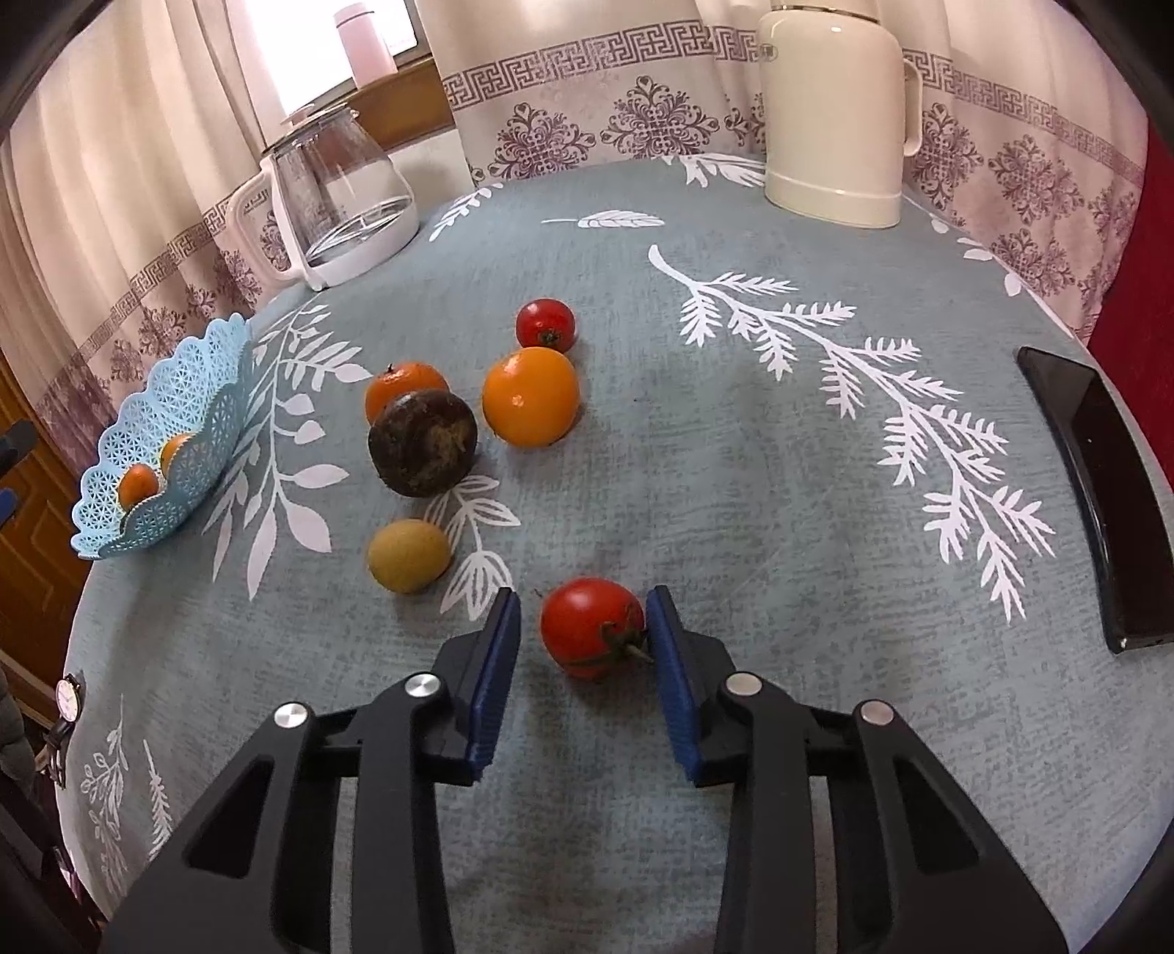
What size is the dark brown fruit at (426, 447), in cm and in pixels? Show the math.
Physical span ≈ 4.0 cm
Edge pixels: (405, 394), (444, 492)
Apparent span = √((444 - 405)² + (492 - 394)²) = 105 px
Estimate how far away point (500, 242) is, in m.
0.327
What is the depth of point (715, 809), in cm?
8.8
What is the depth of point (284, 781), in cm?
4.6
